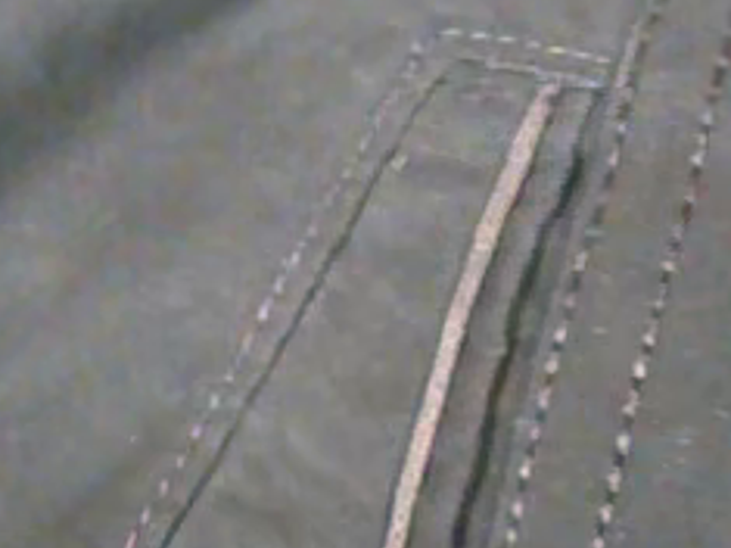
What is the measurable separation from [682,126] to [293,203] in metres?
0.046

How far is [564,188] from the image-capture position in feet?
0.386

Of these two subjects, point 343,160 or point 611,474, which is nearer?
point 611,474

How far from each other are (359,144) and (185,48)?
0.096ft

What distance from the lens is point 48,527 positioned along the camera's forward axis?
0.106m

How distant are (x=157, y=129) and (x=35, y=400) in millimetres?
39

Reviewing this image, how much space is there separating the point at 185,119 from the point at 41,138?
0.062 ft

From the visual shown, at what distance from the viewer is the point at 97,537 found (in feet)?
0.341

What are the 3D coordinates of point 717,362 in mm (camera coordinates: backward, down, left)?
(-107, 9, -37)

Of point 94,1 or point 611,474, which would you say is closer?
point 611,474

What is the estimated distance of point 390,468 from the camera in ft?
0.339

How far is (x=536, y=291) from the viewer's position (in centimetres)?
11.2

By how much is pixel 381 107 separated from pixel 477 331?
3.3 centimetres

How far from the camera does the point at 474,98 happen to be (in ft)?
0.410

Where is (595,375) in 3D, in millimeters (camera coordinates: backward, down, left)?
(-107, 11, -24)

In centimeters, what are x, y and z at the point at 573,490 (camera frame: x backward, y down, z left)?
(-10.1, 2.2, -2.1)

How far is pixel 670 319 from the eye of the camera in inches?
4.30

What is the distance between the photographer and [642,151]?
119 mm

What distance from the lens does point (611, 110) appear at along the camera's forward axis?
0.122m
